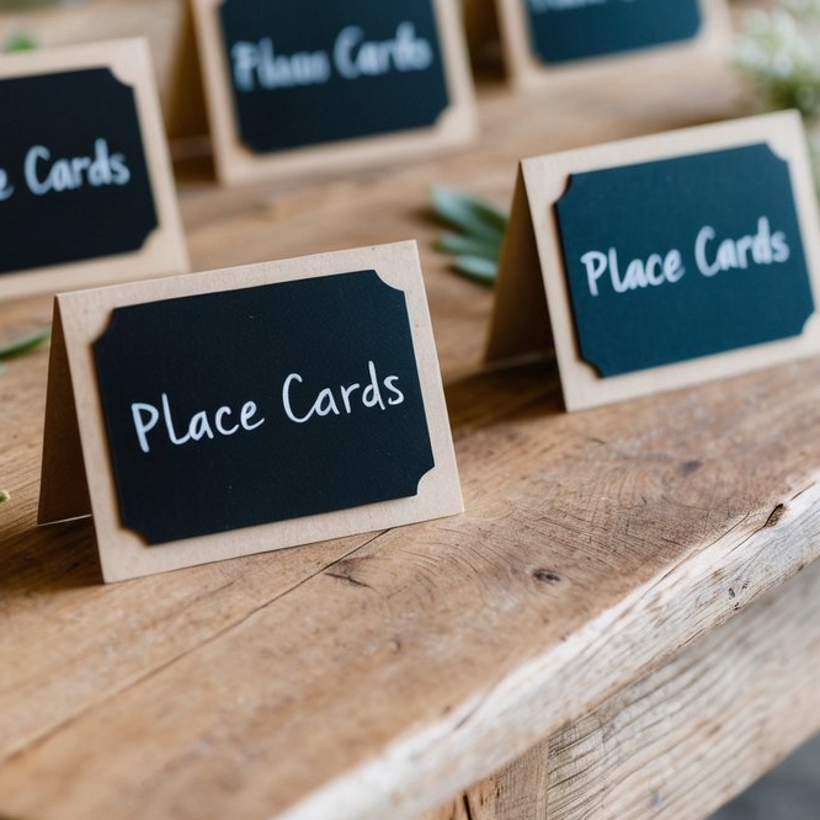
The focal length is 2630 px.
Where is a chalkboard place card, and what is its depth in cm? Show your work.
Position in the image: (248, 411)
Endpoints: (43, 447), (438, 374)
Apparent size = √((438 - 43)² + (447 - 374)²) = 402 px
Actual size ≈ 9.8 cm
Depth = focal length · actual size / apparent size = 2630 · 9.8 / 402 = 64.1 cm
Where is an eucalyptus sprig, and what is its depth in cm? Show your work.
Position in the image: (470, 233)
Endpoints: (446, 186), (494, 282)
Apparent size = √((494 - 446)² + (282 - 186)²) = 107 px
Actual size ≈ 3.1 cm
Depth = focal length · actual size / apparent size = 2630 · 3.1 / 107 = 76.2 cm
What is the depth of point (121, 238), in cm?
74.3
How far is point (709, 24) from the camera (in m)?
0.89
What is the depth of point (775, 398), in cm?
70.1
